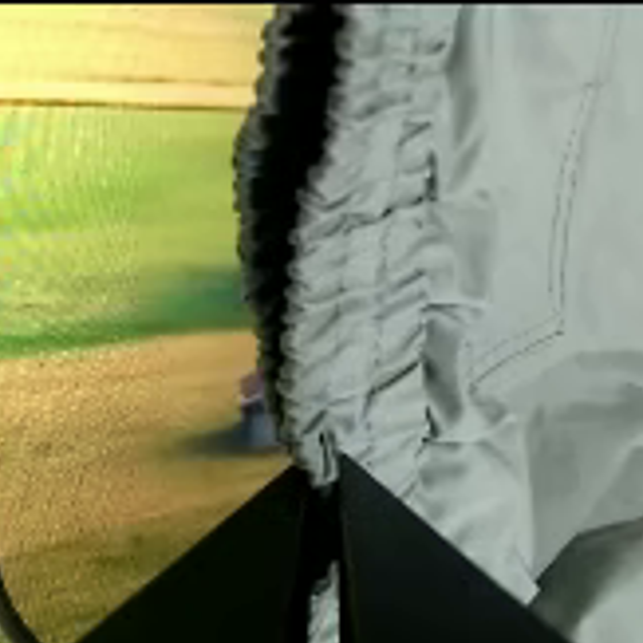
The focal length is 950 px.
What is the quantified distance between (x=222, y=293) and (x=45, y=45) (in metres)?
0.075

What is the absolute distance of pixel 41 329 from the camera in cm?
22.2

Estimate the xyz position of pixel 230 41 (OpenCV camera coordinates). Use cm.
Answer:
(-2.1, -6.6, 22.5)

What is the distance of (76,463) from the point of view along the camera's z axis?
23.8 centimetres

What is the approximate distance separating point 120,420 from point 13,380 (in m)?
0.030

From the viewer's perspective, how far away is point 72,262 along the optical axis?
0.724ft

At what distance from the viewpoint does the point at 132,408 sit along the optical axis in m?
0.241

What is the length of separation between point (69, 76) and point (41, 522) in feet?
0.362

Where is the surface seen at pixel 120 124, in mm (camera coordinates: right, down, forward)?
(-46, -45, 217)

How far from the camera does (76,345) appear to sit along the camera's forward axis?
22.8 centimetres

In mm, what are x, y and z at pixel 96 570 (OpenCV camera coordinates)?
(-60, 67, 251)

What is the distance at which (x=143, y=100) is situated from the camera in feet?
0.714

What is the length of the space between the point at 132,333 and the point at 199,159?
0.046 m

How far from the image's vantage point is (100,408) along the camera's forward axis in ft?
0.776

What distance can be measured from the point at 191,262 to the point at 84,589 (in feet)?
0.305

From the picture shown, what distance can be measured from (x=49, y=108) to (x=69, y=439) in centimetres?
8.1

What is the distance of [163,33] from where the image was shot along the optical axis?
21.6 cm

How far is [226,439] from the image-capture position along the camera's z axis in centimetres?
26.0
